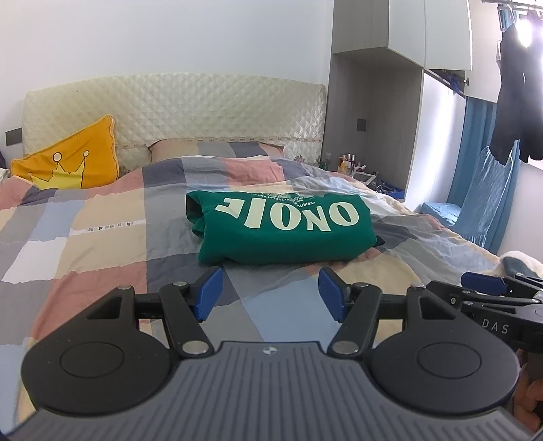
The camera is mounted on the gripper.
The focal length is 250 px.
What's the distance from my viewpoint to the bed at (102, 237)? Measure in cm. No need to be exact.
55

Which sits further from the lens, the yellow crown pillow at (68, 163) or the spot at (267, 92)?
spot at (267, 92)

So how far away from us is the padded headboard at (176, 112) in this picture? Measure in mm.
1154

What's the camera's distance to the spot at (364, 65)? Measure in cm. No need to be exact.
147

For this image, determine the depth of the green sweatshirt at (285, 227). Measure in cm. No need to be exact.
55

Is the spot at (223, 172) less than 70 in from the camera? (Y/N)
Y

